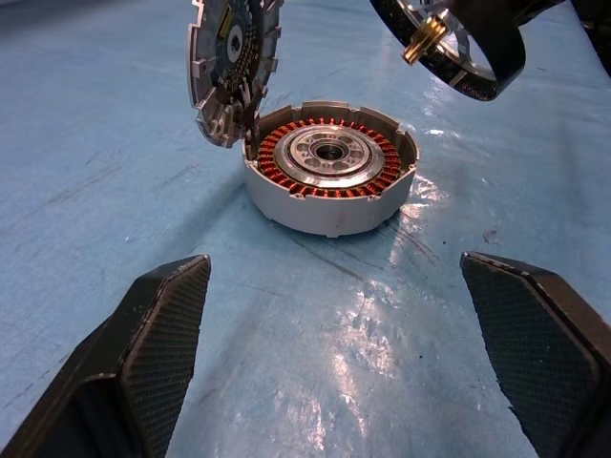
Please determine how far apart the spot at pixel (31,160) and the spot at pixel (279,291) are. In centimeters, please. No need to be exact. I'd say 19 centimeters.
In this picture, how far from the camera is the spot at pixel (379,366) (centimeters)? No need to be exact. Its depth is about 14 centimeters.
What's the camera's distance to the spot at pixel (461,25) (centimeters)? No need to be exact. Roughly 16 centimeters.
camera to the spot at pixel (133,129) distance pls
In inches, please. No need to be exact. 10 inches, roughly.
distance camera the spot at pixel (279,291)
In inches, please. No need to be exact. Somewhere near 7 inches.
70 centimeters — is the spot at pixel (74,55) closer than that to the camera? Yes.
